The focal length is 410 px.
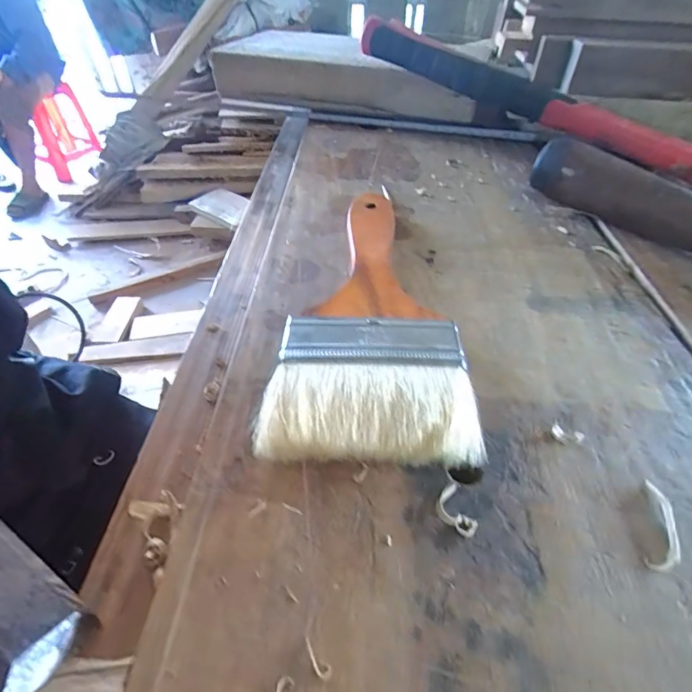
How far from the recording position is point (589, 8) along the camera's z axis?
1.089ft

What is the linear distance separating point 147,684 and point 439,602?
0.254 ft

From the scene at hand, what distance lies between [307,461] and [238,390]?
0.04 m

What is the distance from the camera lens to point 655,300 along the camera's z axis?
8.18 inches

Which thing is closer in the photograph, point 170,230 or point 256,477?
point 256,477

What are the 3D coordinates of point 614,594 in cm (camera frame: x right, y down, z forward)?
(7.6, 7.1, 11.6)

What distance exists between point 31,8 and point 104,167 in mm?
756

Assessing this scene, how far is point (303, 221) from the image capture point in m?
0.26

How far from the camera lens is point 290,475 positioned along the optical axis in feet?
0.46

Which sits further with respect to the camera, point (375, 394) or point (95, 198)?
point (95, 198)

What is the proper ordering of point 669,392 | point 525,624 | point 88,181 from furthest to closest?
point 88,181 > point 669,392 > point 525,624

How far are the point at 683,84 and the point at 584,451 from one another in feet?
1.17

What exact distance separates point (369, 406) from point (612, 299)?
0.15m

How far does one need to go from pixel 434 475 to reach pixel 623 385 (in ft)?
0.31

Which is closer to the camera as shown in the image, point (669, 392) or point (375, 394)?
point (375, 394)

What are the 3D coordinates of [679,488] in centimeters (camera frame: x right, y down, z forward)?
(11.3, 4.8, 13.9)

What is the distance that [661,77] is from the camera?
32.6 cm

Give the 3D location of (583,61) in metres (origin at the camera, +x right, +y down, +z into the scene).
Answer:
(0.188, -0.226, 0.325)

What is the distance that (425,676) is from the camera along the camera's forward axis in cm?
10.3

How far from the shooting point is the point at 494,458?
0.472ft

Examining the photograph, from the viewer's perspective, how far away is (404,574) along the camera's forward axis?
119 millimetres

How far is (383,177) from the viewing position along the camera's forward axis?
0.30 metres

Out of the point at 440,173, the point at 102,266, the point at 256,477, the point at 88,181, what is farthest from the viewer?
the point at 88,181
